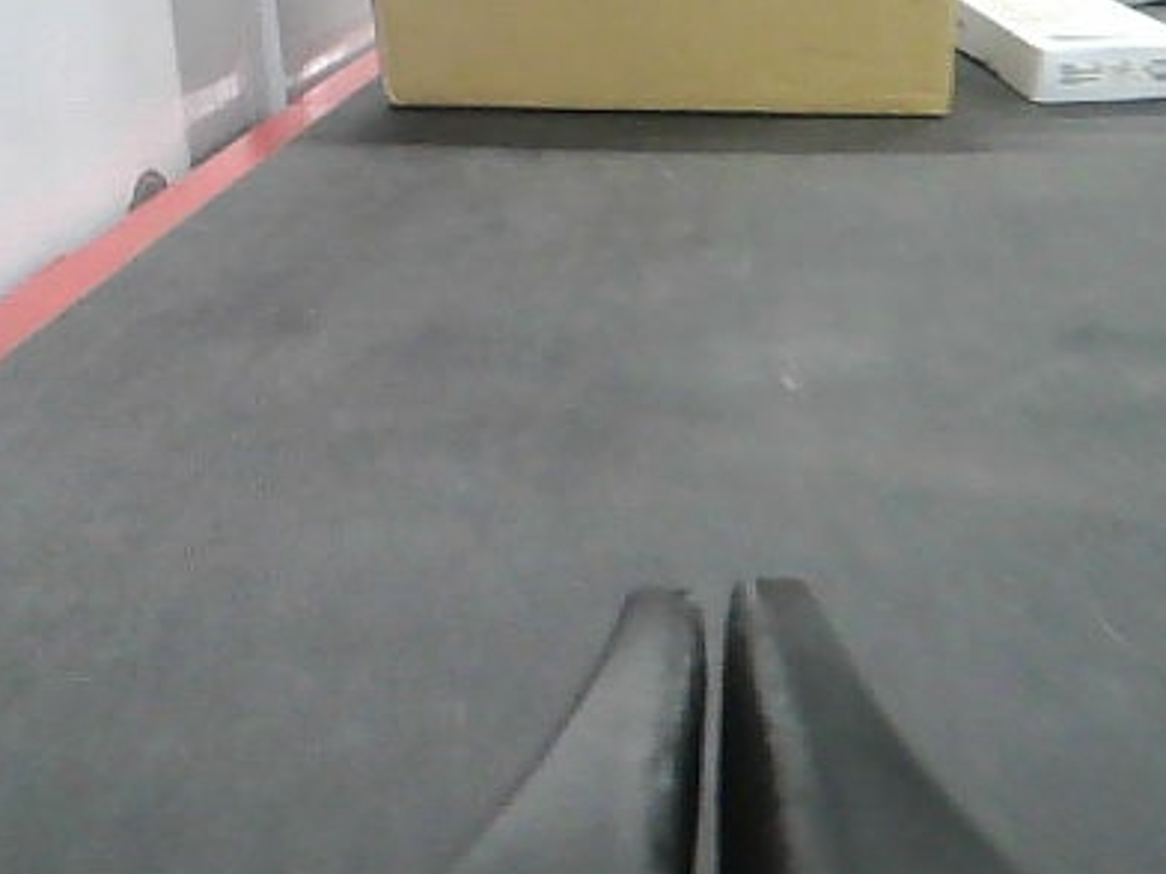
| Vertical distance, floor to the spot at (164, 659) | 0 mm |
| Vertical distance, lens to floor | 256 mm |
